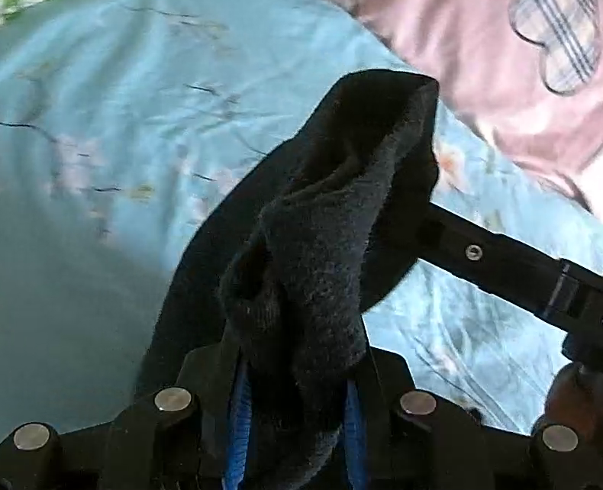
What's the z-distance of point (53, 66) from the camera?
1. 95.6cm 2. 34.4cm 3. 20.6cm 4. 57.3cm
2
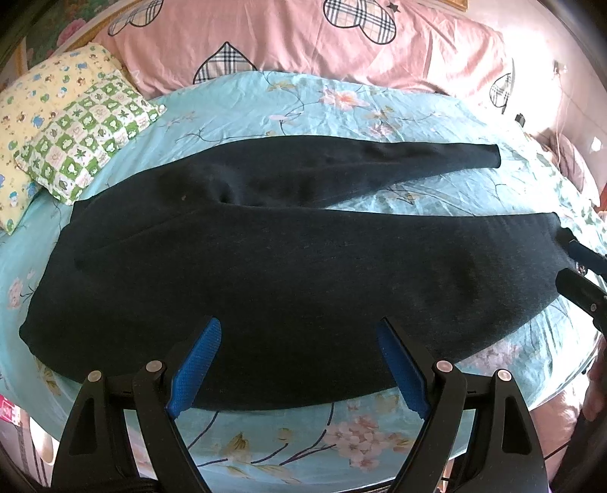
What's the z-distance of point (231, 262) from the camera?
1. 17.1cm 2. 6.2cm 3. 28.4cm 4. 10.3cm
1
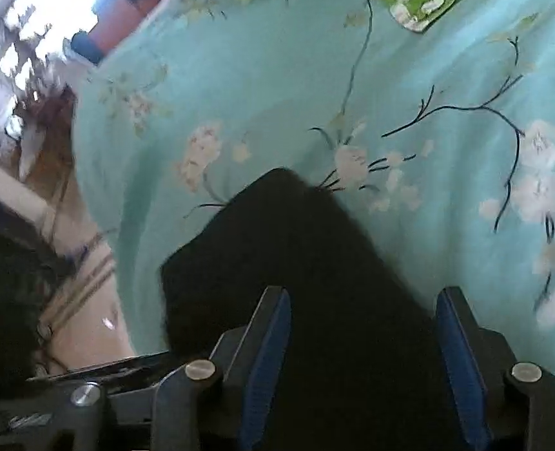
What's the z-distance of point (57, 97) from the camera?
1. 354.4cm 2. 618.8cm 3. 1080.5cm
1
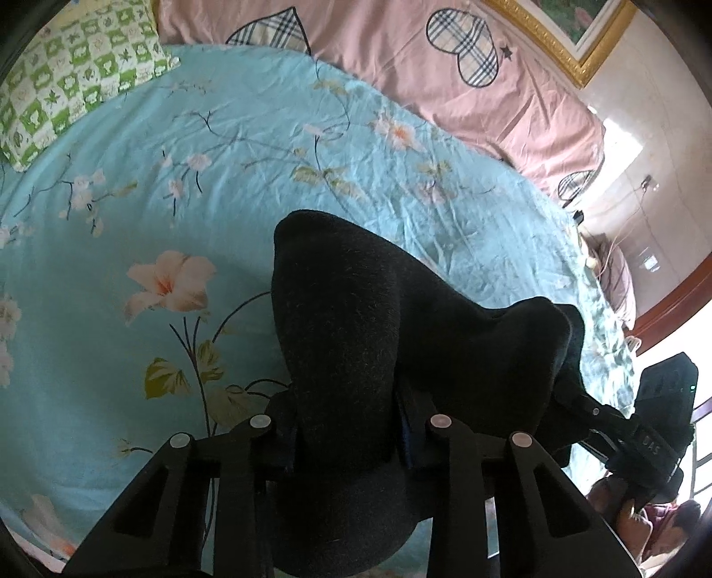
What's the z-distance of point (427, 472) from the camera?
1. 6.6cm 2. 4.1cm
1
